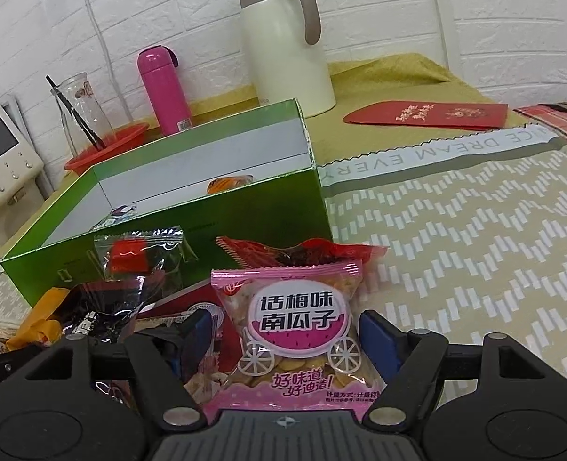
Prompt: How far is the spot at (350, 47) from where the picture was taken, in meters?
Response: About 0.593 meters.

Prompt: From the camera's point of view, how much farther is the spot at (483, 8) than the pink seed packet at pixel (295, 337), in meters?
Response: About 0.375 meters.

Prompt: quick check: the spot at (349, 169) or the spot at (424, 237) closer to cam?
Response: The spot at (424, 237).

